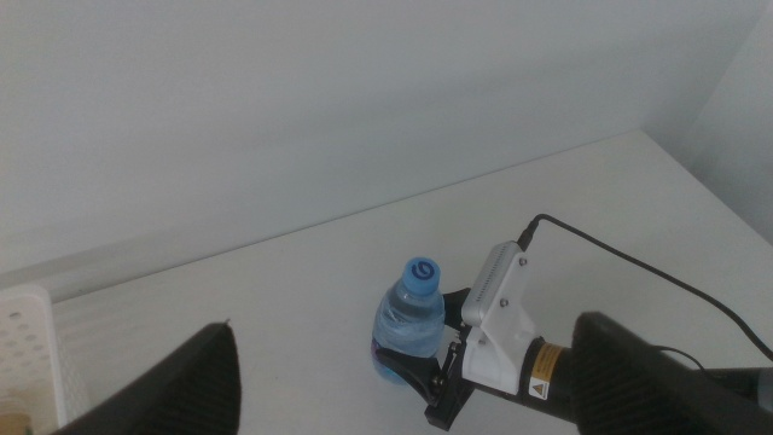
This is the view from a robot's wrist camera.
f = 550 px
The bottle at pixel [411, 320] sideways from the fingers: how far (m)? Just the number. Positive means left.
-0.018
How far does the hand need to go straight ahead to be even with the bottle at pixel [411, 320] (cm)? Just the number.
31.2
